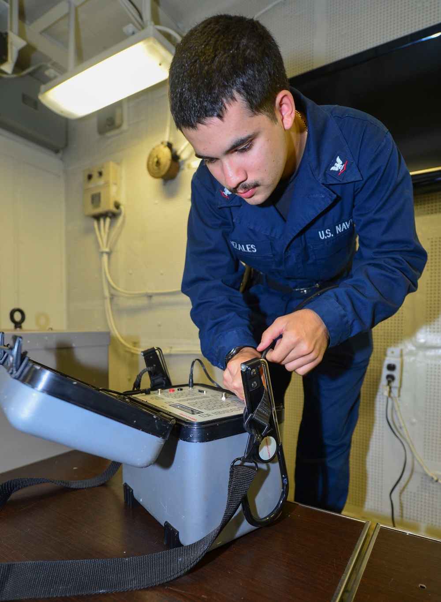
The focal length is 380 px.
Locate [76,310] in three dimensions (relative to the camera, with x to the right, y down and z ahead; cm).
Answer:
(-92, 6, 240)

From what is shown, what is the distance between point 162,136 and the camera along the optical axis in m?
2.03

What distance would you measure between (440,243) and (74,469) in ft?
4.47

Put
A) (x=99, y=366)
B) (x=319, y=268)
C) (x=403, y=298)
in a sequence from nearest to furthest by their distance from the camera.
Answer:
(x=403, y=298) < (x=319, y=268) < (x=99, y=366)

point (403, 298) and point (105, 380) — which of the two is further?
point (105, 380)

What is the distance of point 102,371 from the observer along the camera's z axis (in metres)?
1.12

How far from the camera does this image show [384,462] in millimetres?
1464

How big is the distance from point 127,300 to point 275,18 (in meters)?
1.57

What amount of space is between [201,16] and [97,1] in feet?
1.63

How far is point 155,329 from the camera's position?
6.66 feet

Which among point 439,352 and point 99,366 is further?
point 439,352

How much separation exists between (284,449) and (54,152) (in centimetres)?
225

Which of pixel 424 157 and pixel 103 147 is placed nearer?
pixel 424 157

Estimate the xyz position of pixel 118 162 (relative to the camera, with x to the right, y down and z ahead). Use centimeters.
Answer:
(-60, -82, 223)

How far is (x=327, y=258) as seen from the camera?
909mm

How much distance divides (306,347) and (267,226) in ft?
1.18

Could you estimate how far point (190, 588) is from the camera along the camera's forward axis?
49 cm

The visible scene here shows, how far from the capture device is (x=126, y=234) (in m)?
2.18

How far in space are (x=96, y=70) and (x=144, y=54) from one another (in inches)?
10.0

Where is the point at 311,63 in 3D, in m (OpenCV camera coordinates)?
(0.39, -1.03, 1.64)

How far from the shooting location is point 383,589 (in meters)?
0.50

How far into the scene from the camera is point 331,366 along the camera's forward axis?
98 centimetres

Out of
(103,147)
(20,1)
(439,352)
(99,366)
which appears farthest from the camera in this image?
(103,147)
